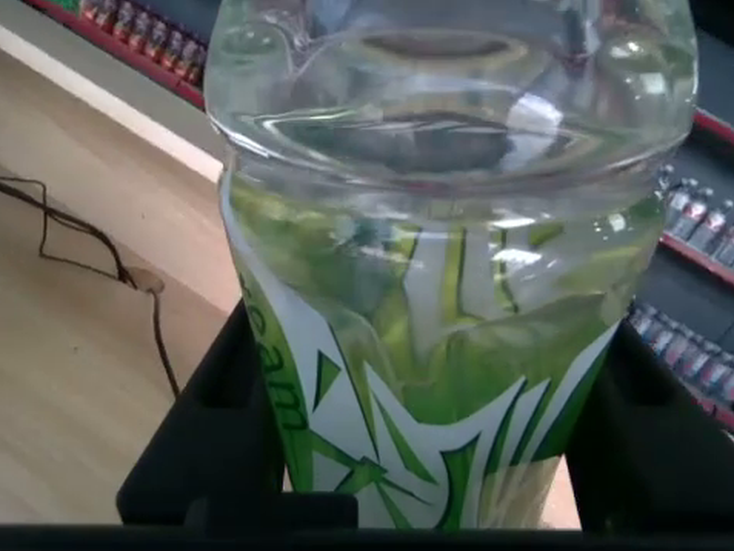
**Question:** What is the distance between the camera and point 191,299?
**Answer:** 560 mm

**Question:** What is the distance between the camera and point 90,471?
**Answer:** 324 mm

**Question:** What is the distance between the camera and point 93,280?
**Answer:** 504 mm

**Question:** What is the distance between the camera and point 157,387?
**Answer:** 419 mm

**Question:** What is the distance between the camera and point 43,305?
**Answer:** 442 mm

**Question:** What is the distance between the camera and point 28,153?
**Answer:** 593 mm

